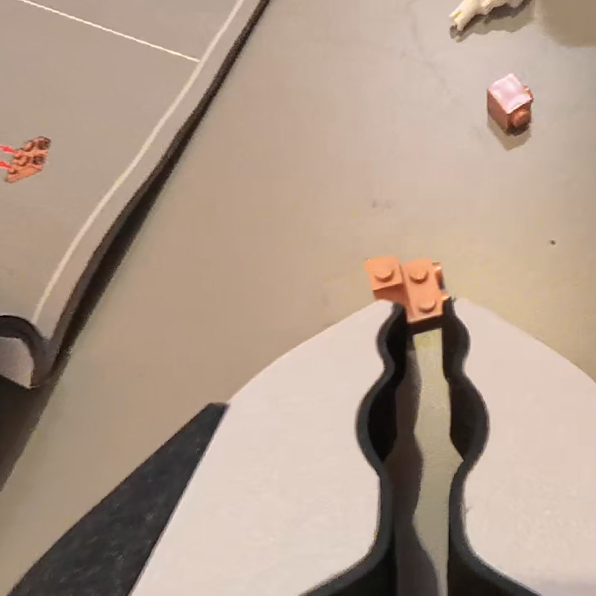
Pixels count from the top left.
Prompt: For this image, determine the depth of the surface at (411, 429).
Response: 14.2 cm

Prompt: camera to the surface at (155, 504) distance pls
Response: 8.1 cm

Prompt: Tell me the distance between the camera and the open instruction booklet seen at (61, 30).
Response: 21.1 cm

Prompt: How far away from the viewer does the surface at (308, 394) sit?
Response: 9.7 cm

Prompt: Farther one, the surface at (354, 296) or the surface at (93, 516)?
Response: the surface at (354, 296)

